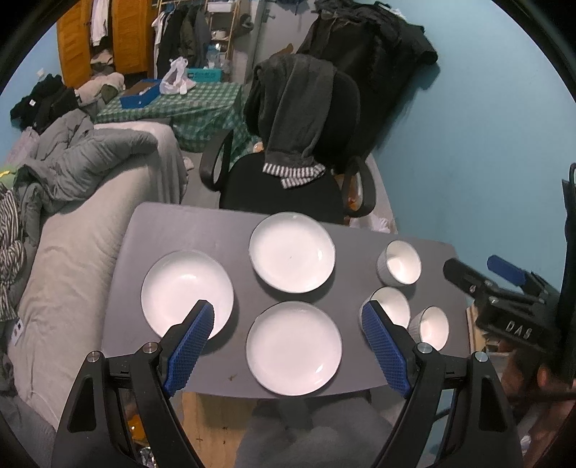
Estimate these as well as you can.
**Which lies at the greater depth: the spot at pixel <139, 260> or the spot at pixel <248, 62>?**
The spot at pixel <248, 62>.

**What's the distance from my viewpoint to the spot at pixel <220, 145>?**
64.7 centimeters.

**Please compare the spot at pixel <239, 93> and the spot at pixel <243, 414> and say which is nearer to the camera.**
The spot at pixel <243, 414>.

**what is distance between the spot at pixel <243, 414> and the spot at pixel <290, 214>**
95.2 centimeters.

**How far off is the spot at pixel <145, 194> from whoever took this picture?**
78.8 centimeters.

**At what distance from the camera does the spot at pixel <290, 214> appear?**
45.2 centimeters.

